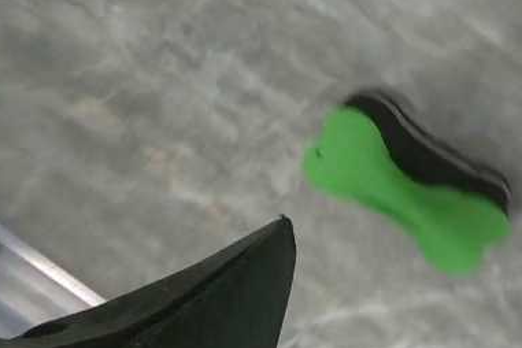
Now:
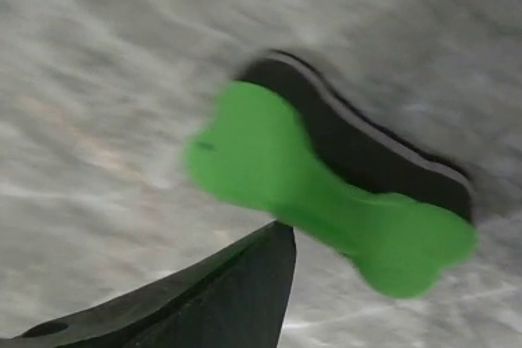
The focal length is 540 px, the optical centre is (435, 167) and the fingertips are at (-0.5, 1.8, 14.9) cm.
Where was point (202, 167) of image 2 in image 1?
[313, 167]
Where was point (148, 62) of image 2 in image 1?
[282, 99]
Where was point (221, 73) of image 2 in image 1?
[329, 106]
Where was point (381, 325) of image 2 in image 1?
[442, 310]
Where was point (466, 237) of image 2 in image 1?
[504, 232]
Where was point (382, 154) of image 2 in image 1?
[441, 164]
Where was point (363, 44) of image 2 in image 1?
[426, 83]
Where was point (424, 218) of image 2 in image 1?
[472, 215]
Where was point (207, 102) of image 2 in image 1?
[319, 126]
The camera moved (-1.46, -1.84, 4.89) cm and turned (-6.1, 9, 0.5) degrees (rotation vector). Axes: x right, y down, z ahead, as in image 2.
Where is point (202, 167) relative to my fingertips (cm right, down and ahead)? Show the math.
In image 1: (313, 167)
Lens distortion: small
Corrected for the turn = (313, 167) rotated by (6.1, -9, -0.5) degrees = (218, 109)
Parallax in y = 109 - 167 = -58 px
Pixels from centre = 109 - 167 = -58 px
Depth = (focal length * move down - pixels from centre * move ahead) / parallax = (540 * (-1.84) - (-58) * 4.89) / (-58) = (-993.6 - (-283.62)) / (-58) = -709.98 / (-58) = 12.2 cm
Right of the camera = (x - centre x) * depth / focal length = (202 - 435) * 12.2 / 540 = -5.3 cm
Down from the camera = (y - centre y) * depth / focal length = (167 - 167) * 12.2 / 540 = 0.0 cm
Offset = (right, down, depth) - fingertips = (-5.3, 0.0, 12.2) - (-0.5, 1.8, 14.9) = (-4.8, -1.8, -2.7) cm
Between the fingers? no
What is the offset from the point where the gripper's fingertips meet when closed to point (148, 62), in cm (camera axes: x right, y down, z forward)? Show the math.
In image 1: (282, 99)
Lens distortion: small
Corrected for the turn = (282, 99) rotated by (6.1, -9, -0.5) degrees = (180, 35)
Parallax in x = 180 - 148 = 32 px
Pixels from centre = 180 - 435 = -255 px
Depth = (focal length * move right - pixels from centre * move ahead) / parallax = (540 * (-1.46) - (-255) * 4.89) / 32 = (-788.4 - (-1246.95)) / 32 = 458.55 / 32 = 14.3 cm
Right of the camera = (x - centre x) * depth / focal length = (148 - 435) * 14.3 / 540 = -7.6 cm
Down from the camera = (y - centre y) * depth / focal length = (62 - 167) * 14.3 / 540 = -2.8 cm
Offset = (right, down, depth) - fingertips = (-7.6, -2.8, 14.3) - (-0.5, 1.8, 14.9) = (-7.1, -4.6, -0.6) cm
Between the fingers? no
